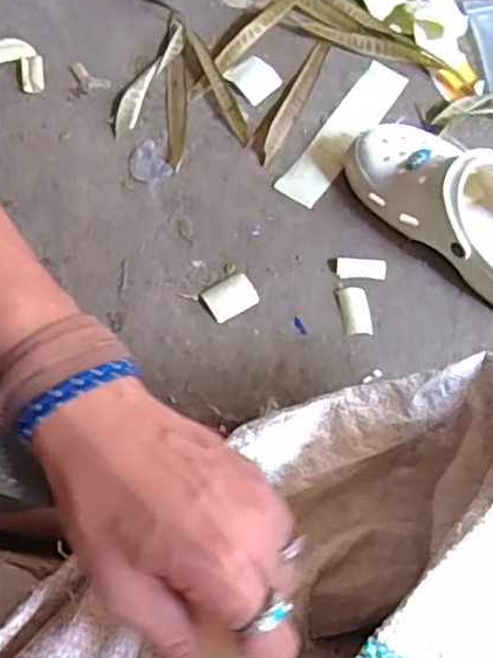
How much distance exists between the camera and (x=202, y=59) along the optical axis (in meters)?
0.76

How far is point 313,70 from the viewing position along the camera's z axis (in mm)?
758

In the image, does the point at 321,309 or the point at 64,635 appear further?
the point at 321,309

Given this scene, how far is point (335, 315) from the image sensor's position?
0.62 m

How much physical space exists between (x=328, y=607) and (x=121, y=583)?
0.16 metres

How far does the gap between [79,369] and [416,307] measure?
1.323ft

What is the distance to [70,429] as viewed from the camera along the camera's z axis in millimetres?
284

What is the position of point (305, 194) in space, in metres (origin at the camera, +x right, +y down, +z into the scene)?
(0.059, -0.126, 0.695)

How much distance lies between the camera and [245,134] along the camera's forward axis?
2.388ft

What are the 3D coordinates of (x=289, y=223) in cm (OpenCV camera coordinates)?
(4.4, -9.7, 67.9)

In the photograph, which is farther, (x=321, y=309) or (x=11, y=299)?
(x=321, y=309)

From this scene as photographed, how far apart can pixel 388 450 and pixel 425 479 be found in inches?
2.06

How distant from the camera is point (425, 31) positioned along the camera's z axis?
0.76 metres

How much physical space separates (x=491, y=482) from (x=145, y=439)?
0.16m

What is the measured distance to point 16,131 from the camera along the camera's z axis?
71.7cm

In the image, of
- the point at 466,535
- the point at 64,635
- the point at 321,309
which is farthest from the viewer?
the point at 321,309

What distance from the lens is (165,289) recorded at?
25.35 inches

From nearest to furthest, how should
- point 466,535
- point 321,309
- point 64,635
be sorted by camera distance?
point 466,535, point 64,635, point 321,309

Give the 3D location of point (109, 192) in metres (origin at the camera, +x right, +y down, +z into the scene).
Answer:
(-0.127, -0.125, 0.692)

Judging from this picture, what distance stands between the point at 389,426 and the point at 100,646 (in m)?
0.21

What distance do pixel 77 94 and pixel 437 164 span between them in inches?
14.56

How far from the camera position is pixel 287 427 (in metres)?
0.40

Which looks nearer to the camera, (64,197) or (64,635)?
(64,635)
